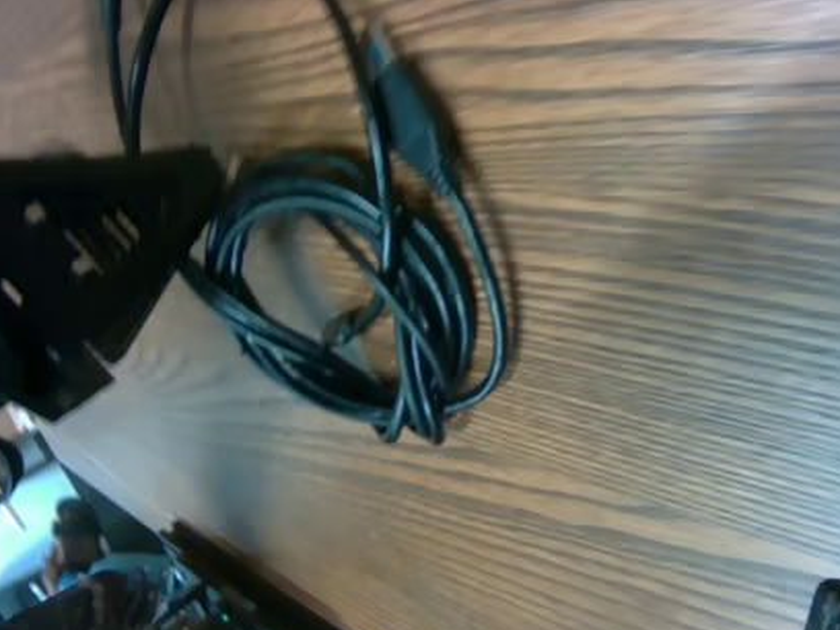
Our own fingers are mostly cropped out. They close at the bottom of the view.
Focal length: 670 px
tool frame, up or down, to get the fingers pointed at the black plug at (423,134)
Move up.

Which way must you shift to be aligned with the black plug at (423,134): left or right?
Looks like left.

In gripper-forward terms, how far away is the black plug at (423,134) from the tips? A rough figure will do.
About 12 cm, forward only.

